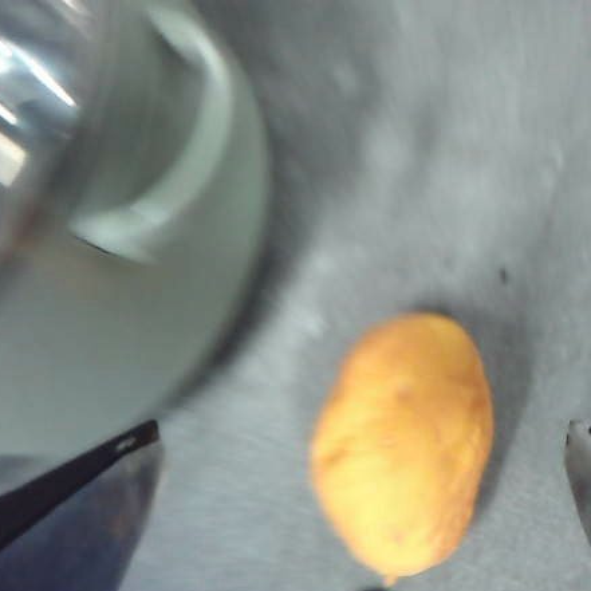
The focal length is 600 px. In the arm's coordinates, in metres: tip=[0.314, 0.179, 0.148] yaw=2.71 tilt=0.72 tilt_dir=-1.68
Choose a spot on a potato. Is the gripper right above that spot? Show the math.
Potato: pixel (401, 441)
Spot straight below the gripper: (418, 459)
Gap right in the picture ≈ -0.005 m
Gap up in the picture ≈ 0.006 m
Picture right, in the arm's axes = (cos(yaw), sin(yaw)) = (cos(2.71), sin(2.71)) = (-0.908, 0.418)
Picture up, in the arm's axes = (-sin(yaw), cos(yaw)) = (-0.418, -0.908)
Move = gap right × picture right + gap up × picture up = -0.005 × (-0.908, 0.418) + 0.006 × (-0.418, -0.908) = (0.002, -0.008) m
Target = tip + move = (0.314, 0.179) + (0.002, -0.008) = (0.316, 0.171) m
Distance to move = √(0.002² + (-0.008)²) = 0.008 m
Lined up (within 0.02 m)? 0.008 < 0.02, so yes
